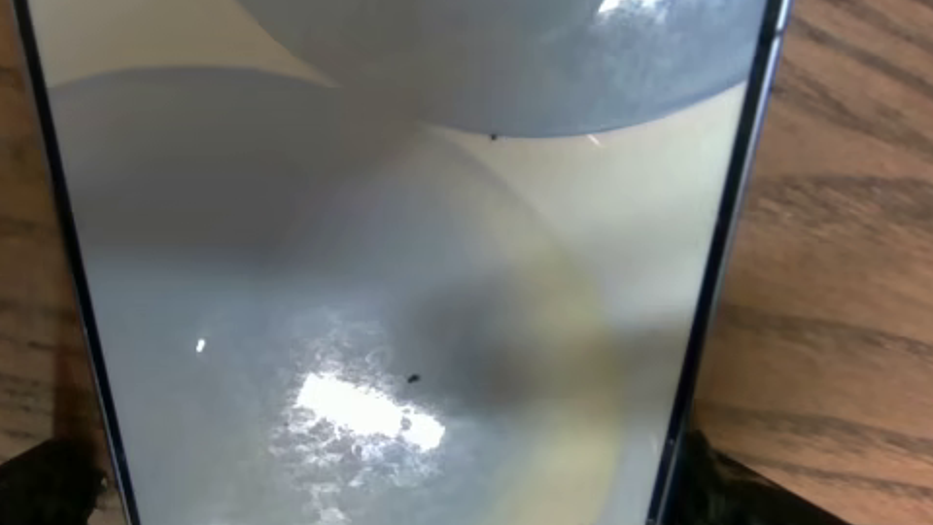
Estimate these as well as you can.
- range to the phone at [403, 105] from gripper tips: 57 millimeters
